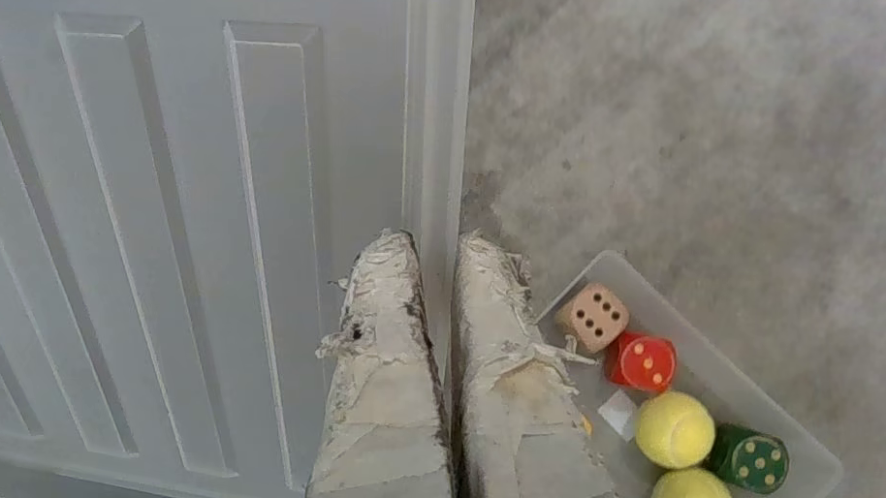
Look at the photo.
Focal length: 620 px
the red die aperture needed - 2.2 inches
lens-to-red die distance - 20.8 inches
